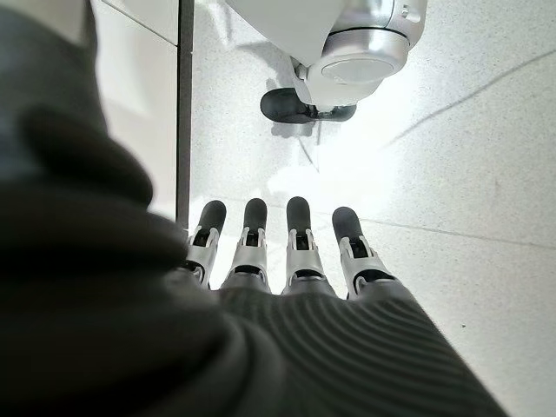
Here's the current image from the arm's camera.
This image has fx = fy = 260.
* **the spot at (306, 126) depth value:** 20 in
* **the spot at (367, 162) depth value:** 19 in
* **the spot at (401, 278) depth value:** 20 in
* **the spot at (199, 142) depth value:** 22 in
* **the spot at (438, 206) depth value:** 18 in
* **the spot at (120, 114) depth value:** 14 in
